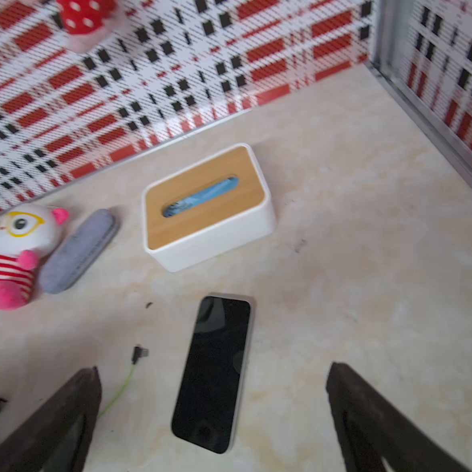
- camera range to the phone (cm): 29.8
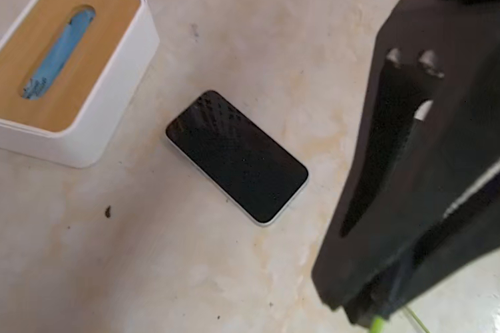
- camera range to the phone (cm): 44.8
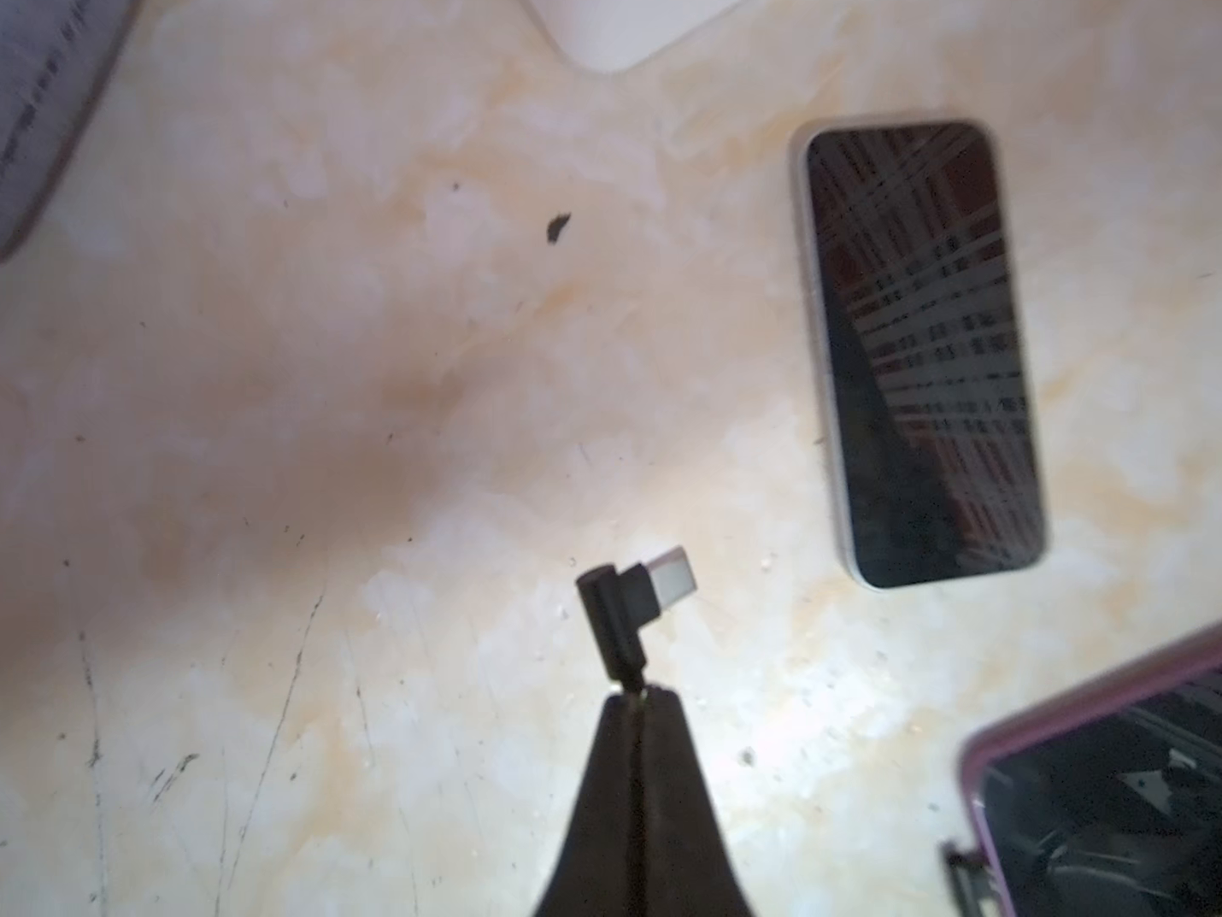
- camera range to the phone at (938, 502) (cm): 19.4
